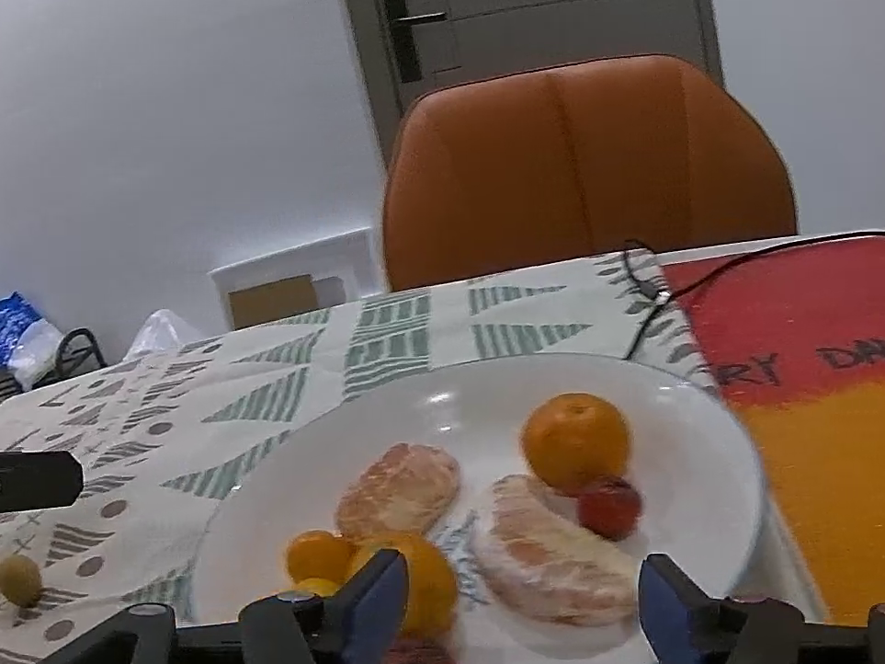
- in the frame, does the yellow fruit near <431, 576> sit left or right of the yellow-green fruit near <17, 572>?
= right
- Taking the red fruit near <609, 506> as the fixed target, in which direction, right or left, must the yellow-green fruit near <17, 572> travel within the frame?
= right
- Is the red fruit near <609, 506> too wide relative to a 1 cm gripper opening? Write 1 for yes and 0 for no.
= 1
